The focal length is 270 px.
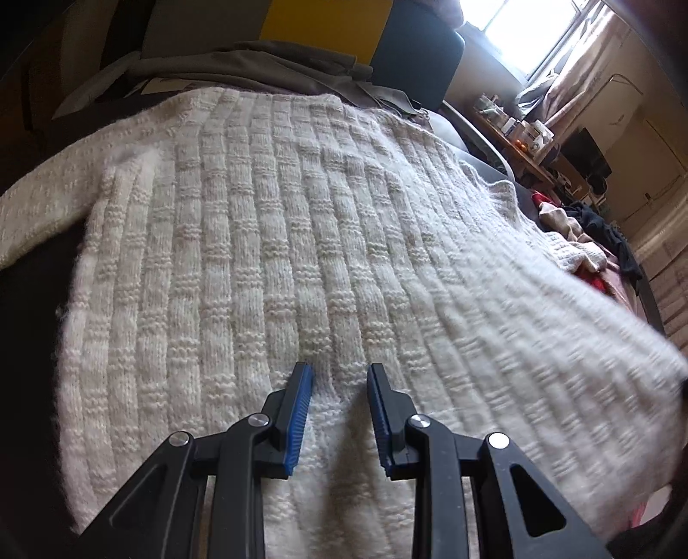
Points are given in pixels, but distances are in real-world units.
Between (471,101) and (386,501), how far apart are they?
1.718 metres

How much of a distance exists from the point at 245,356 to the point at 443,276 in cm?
13.7

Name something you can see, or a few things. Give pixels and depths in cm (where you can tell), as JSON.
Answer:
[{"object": "cream chunky-knit sweater", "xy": [274, 241], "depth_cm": 14.3}, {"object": "cluttered shelf", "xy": [520, 133], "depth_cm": 98.4}, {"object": "grey garment", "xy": [241, 65]}]

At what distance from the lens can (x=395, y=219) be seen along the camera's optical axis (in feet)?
0.609

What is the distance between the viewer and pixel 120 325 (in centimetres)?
9.5

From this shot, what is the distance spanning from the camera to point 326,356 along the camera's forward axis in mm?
125

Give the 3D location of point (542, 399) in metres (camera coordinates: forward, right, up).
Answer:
(0.130, 0.138, -0.067)

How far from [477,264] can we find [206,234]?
0.202 m

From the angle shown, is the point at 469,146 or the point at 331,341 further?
the point at 469,146

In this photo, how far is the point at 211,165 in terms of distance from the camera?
0.155 meters

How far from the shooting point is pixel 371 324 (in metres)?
0.137

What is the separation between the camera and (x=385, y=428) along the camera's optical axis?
75mm

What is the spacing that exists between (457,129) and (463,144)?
11.8cm

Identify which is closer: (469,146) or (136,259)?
(136,259)

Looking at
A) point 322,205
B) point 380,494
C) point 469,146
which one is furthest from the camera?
point 469,146

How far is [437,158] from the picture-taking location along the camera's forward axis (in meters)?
0.286

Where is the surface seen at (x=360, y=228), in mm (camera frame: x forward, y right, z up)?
(168, 15, 47)

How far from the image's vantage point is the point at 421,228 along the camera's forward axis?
0.190m
